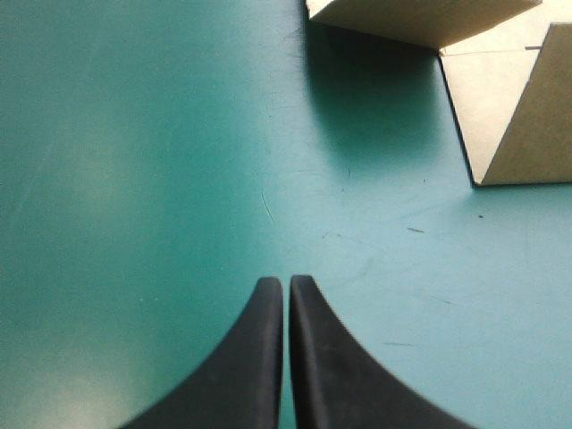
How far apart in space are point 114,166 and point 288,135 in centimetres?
10.5

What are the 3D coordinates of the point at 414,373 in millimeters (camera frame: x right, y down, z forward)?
(61, 84, 207)

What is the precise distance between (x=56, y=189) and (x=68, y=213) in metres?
0.02

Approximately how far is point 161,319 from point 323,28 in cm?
22.1

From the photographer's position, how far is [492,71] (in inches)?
11.52

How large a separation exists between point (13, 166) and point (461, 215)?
0.854ft

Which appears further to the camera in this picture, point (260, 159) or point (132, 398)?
point (260, 159)

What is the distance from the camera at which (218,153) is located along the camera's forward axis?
26.8cm

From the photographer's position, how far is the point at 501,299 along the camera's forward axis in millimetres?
222

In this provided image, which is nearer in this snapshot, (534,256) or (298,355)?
(298,355)

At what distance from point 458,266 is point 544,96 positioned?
0.300 feet

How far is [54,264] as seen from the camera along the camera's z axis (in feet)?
0.78

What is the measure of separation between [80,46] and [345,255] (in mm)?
232

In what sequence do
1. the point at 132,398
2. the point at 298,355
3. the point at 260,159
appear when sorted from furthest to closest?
the point at 260,159
the point at 132,398
the point at 298,355

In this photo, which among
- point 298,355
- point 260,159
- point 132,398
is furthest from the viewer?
point 260,159

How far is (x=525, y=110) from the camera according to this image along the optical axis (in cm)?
20.8

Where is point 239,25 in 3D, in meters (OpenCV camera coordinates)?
(-0.030, -0.119, 0.317)

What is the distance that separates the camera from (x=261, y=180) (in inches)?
10.15

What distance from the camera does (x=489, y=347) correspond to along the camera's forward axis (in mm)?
212

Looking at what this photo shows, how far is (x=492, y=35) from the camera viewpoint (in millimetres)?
306

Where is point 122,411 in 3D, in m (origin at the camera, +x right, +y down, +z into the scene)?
(-0.073, 0.100, 0.203)

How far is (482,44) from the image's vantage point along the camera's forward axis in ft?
0.99
